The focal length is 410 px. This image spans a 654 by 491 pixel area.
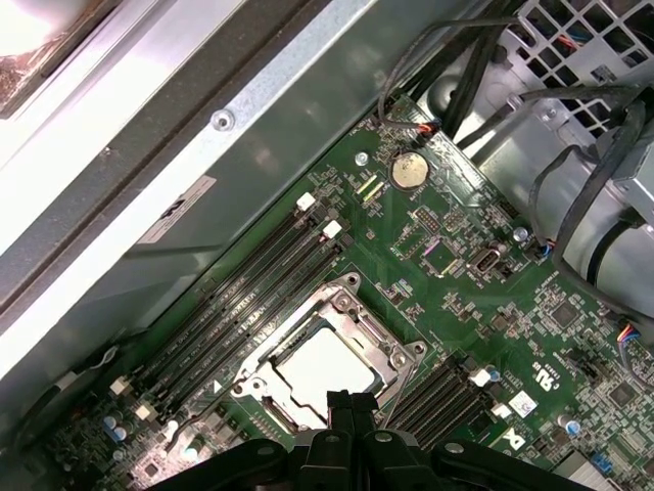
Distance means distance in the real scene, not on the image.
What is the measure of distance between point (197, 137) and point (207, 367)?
0.185 meters

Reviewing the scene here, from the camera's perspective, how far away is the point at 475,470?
92mm

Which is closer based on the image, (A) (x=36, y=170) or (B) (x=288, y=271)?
(B) (x=288, y=271)

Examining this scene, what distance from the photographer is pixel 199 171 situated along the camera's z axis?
3.39 inches

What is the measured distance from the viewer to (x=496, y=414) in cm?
23.5

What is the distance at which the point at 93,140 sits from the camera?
26.3 centimetres

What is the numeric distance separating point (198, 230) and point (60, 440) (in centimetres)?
18.5

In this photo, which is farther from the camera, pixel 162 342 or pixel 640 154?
pixel 162 342

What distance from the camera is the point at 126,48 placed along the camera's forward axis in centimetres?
25.8

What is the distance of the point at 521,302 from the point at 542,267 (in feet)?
0.076

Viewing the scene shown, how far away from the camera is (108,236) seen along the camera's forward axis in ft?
0.287

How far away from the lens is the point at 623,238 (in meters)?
0.238

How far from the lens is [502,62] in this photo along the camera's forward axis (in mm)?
241

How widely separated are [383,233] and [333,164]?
1.93 inches

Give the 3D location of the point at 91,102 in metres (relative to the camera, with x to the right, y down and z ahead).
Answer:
(-0.154, -0.096, 0.261)

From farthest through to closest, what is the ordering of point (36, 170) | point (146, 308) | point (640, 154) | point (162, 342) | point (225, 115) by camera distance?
point (36, 170) > point (162, 342) > point (146, 308) > point (640, 154) > point (225, 115)

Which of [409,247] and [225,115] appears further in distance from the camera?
[409,247]

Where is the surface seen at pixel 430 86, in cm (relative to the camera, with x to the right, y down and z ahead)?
(6.3, -9.9, 24.3)

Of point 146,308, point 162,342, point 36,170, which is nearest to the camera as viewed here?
point 146,308

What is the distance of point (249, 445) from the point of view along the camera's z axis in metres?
0.104

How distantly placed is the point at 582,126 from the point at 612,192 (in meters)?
0.044

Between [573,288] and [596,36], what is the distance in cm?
13.1

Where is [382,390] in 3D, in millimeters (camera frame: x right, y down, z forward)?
(32, 80, 232)
